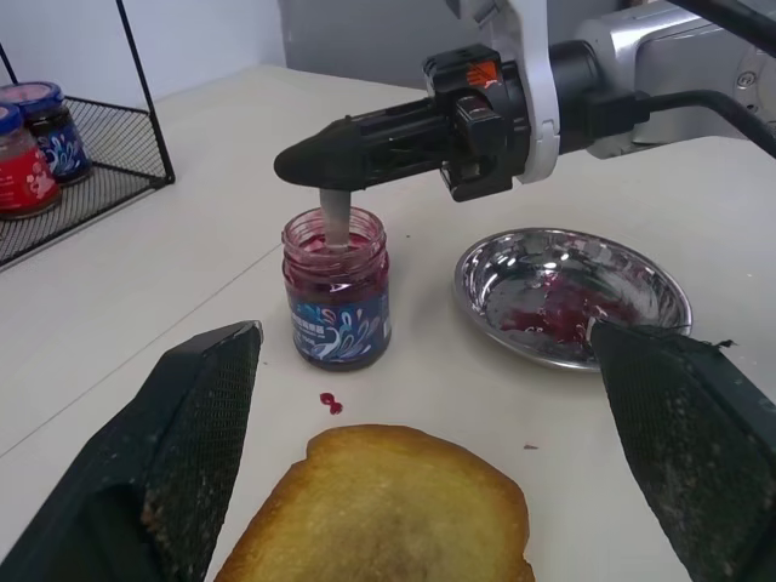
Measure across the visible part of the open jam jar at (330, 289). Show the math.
Real span: about 5.2 cm
Endpoints: (287, 290), (388, 288)
Span in pixels = sqrt((388 - 287)^2 + (290 - 288)^2) = 101 px
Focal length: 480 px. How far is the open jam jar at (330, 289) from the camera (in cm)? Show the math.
Distance = focal length * real span / span in pixels = 480 * 5.2 / 101 = 24.7 cm
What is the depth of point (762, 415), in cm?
6.1
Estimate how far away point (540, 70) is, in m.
0.183
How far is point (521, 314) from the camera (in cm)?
30.5
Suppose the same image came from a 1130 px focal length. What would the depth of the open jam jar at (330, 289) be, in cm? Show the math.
Distance = focal length * real span / span in pixels = 1130 * 5.2 / 101 = 58.2 cm
